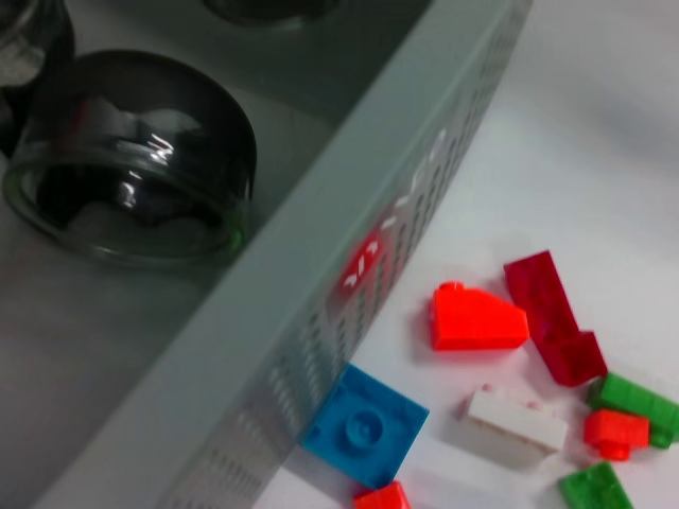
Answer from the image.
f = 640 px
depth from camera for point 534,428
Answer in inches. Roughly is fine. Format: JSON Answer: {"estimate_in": 8}
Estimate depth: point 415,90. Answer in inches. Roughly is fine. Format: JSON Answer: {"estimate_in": 4}
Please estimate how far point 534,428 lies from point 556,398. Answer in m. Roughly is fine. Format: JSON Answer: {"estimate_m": 0.02}
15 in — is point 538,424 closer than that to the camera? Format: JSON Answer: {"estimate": true}
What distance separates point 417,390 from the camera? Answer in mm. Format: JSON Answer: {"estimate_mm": 229}
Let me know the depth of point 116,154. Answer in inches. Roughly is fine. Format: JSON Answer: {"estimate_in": 7}
